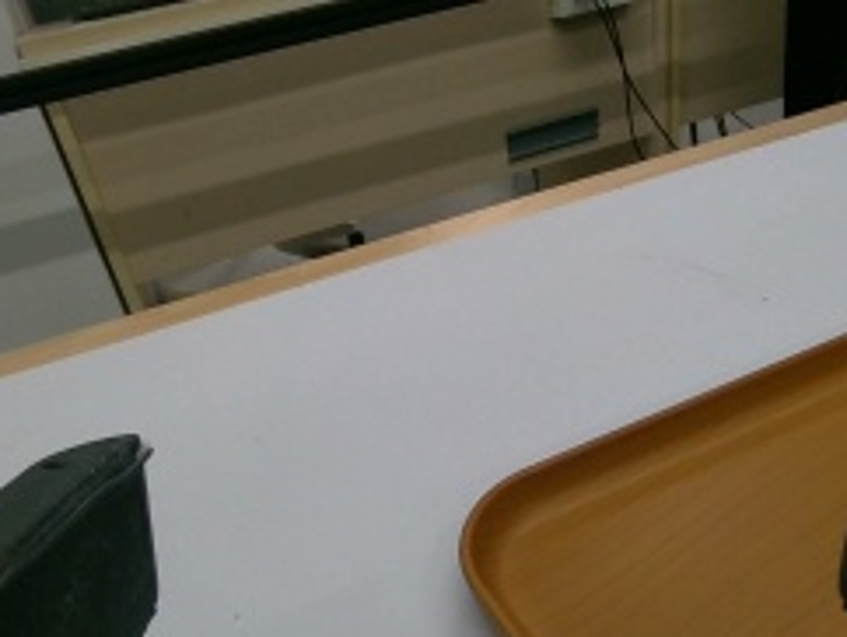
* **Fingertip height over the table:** 0.078 m.
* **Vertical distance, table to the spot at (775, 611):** 0.000 m.
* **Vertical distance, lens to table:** 0.146 m.
